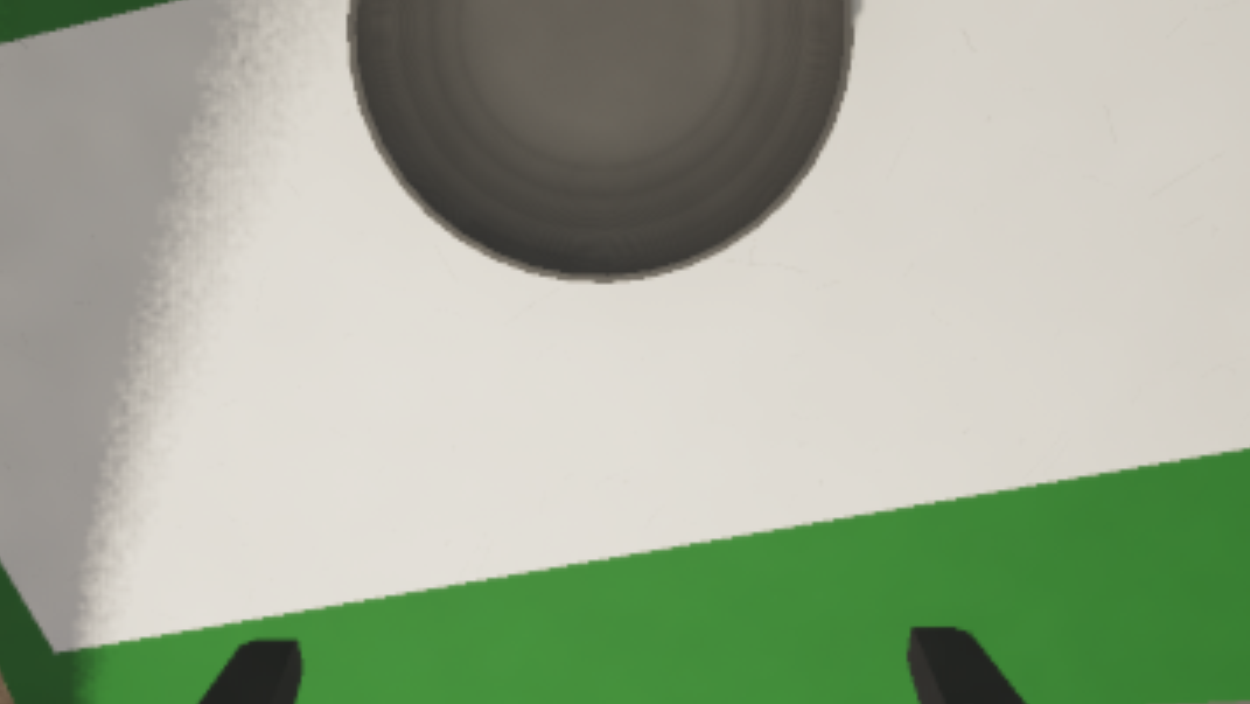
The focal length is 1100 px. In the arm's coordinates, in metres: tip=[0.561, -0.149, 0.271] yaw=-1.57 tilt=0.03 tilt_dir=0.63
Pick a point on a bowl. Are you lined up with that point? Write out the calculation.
Bowl: pixel (600, 29)
Where the gripper would land: (606, 58)
Gap right in the image ≈ -0.002 m
Gap up in the image ≈ 0.010 m
Image right, in the arm's axes = (cos(yaw), sin(yaw)) = (cos(-1.57), sin(-1.57)) = (0.001, -1.000)
Image up, in the arm's axes = (-sin(yaw), cos(yaw)) = (1.000, 0.001)
Move = gap right × image right + gap up × image up = -0.002 × (0.001, -1.000) + 0.010 × (1.000, 0.001) = (0.010, 0.002) m
Target = tip + move = (0.561, -0.149) + (0.010, 0.002) = (0.571, -0.147) m
Length of the move = √(0.010² + 0.002²) = 0.010 m
Lined up (within 0.02 m)? 0.010 < 0.02, so yes
